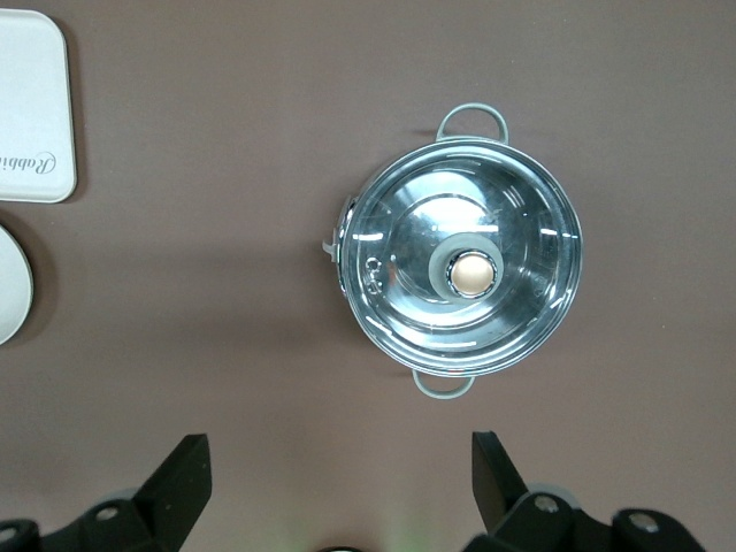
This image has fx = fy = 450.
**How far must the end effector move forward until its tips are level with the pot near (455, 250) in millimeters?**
245 mm

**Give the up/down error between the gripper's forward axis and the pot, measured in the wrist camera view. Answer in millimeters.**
up 57 mm

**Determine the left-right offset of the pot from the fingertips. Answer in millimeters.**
right 90 mm

